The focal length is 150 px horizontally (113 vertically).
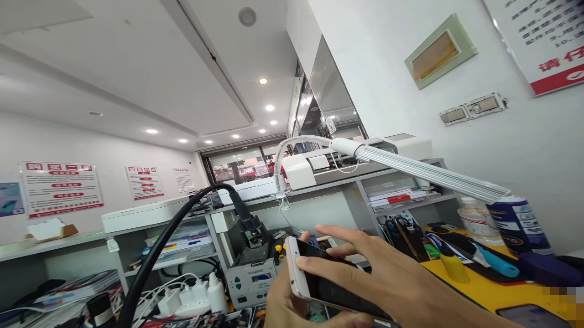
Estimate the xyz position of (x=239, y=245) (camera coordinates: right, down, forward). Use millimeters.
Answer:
(-194, 418, 566)

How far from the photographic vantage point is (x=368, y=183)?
0.530 metres

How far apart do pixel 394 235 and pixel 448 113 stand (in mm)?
661

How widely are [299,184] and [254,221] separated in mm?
213

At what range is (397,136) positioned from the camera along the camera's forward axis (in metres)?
0.559

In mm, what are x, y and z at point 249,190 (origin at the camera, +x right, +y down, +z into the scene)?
(-134, 118, 490)

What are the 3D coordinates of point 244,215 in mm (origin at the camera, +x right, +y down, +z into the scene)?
(-145, 219, 467)

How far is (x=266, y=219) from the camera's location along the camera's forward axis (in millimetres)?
655

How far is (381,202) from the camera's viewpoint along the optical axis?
504 millimetres

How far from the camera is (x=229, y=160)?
6.213 m

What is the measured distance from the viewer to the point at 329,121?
44.66 inches

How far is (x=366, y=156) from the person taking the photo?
0.245 meters

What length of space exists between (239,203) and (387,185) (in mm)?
519

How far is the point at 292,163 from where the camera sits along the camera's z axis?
499 mm

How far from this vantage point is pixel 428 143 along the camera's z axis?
511 mm
